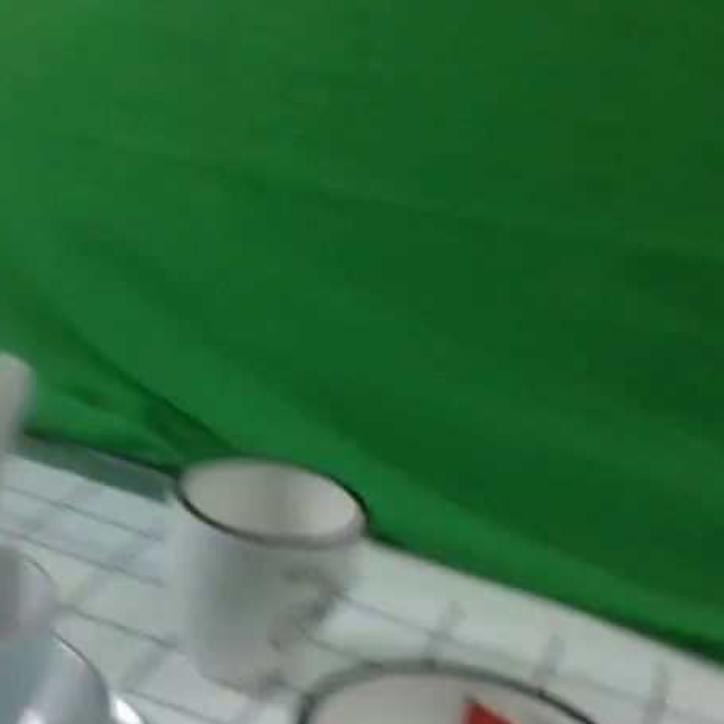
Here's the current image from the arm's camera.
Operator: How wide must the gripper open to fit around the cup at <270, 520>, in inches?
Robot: 2.8 in
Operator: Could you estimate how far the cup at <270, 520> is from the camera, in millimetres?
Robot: 578 mm
